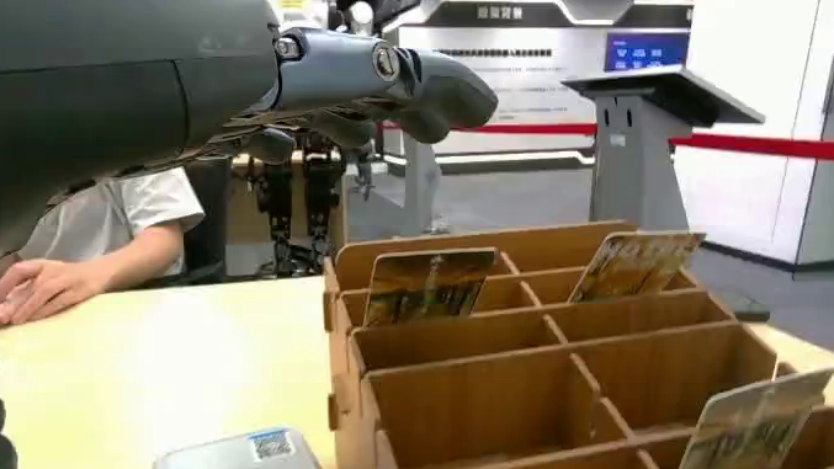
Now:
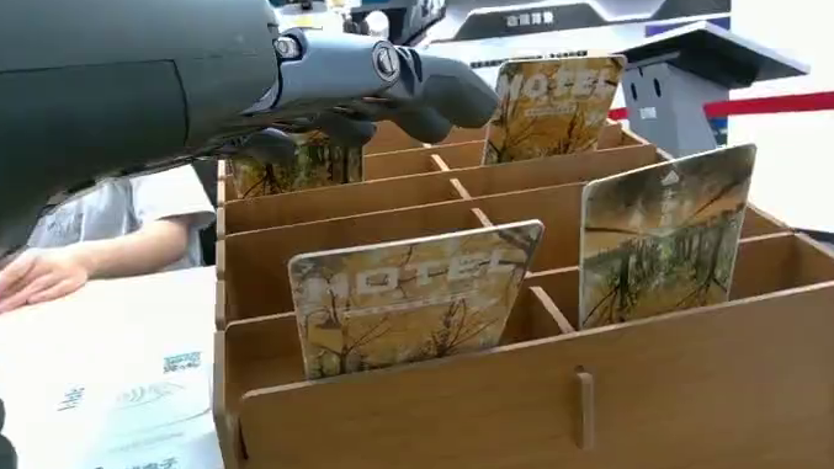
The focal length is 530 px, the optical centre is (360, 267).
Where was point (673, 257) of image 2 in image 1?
[753, 438]
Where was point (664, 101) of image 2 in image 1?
[634, 132]
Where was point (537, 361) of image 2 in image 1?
out of view
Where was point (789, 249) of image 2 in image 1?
[824, 418]
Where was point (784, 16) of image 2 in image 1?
[735, 47]
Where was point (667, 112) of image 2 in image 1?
[635, 142]
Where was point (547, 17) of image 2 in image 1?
[516, 13]
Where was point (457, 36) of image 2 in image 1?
[429, 21]
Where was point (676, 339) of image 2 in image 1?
out of view
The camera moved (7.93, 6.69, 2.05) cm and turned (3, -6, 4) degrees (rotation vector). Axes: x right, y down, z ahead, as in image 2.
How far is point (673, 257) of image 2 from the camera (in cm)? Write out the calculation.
Match in image 1: (753, 438)
Lens distortion: small
Without the rotation = (753, 438) rotated by (-3, 6, -4) degrees = (869, 453)
Parallax in x = 869 - 673 = 196 px
Pixels from centre = 869 - 360 = 509 px
Depth = (focal length × move right - pixels from centre × move ahead) / parallax = (530 × 7.93 - 509 × 2.05) / 196 = (4202.9 - 1043.45) / 196 = 3159.45 / 196 = 16.1 cm
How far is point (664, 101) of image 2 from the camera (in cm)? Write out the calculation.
Match in image 1: (634, 132)
Lens distortion: small
Without the rotation = (634, 132) rotated by (-3, 6, -4) degrees = (694, 132)
Parallax in y = 132 - 101 = 31 px
Pixels from centre = 132 - 267 = -135 px
Depth = (focal length × move down - pixels from centre × move ahead) / parallax = (530 × 6.69 - (-135) × 2.05) / 31 = (3545.7 - (-276.75)) / 31 = 3822.45 / 31 = 123.3 cm
